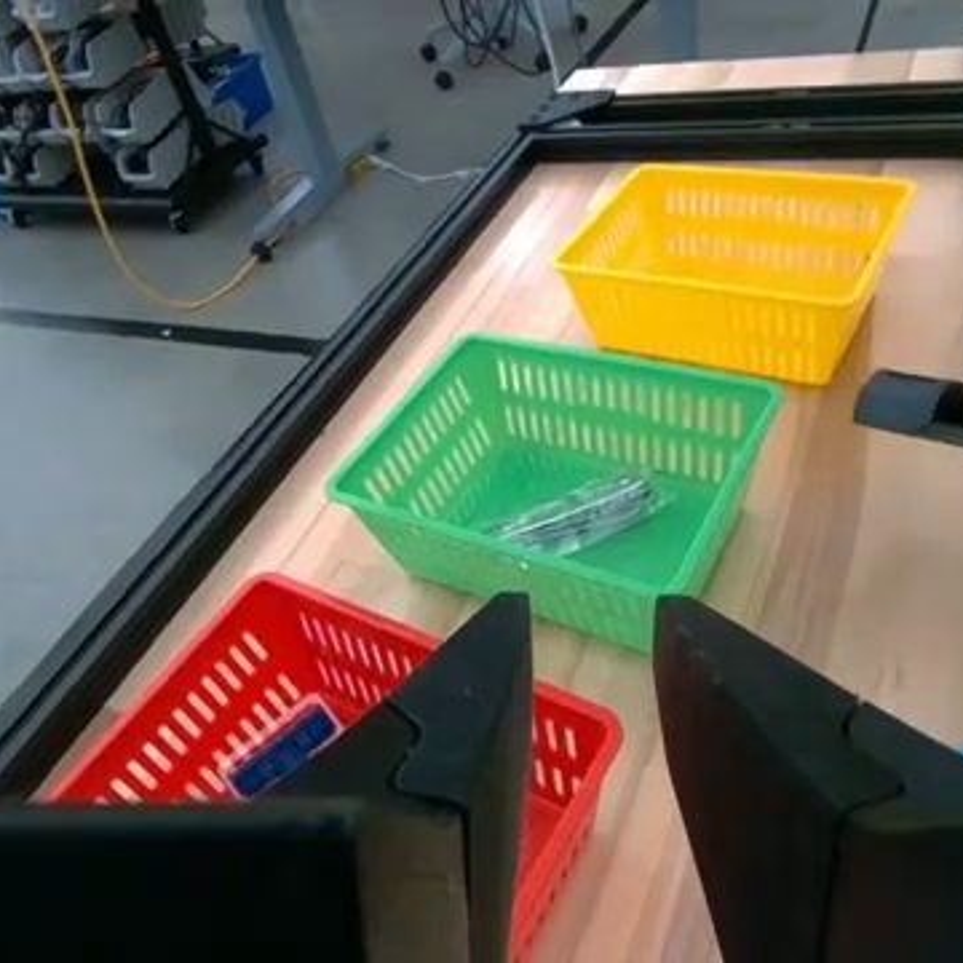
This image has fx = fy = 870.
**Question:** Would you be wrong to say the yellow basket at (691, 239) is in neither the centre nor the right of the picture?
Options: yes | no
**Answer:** yes

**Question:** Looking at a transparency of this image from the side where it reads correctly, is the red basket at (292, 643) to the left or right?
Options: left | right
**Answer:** left

